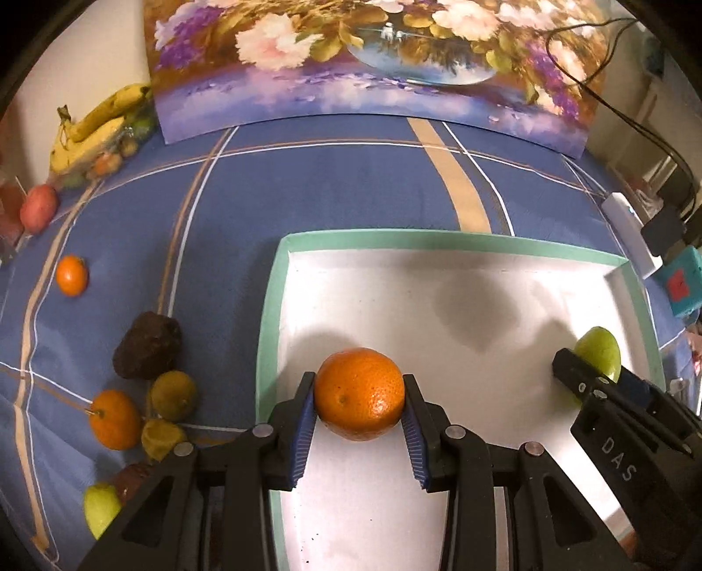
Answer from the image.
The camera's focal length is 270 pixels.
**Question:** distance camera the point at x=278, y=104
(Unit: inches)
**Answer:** 8.6 in

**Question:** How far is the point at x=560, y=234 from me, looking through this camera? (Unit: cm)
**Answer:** 17.9 cm

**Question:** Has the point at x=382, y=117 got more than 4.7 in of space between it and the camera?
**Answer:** Yes

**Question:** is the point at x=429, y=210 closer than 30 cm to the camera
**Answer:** Yes

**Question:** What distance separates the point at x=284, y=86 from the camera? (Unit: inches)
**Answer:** 8.0 in

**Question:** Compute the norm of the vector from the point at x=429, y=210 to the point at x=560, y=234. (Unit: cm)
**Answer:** 13.0 cm

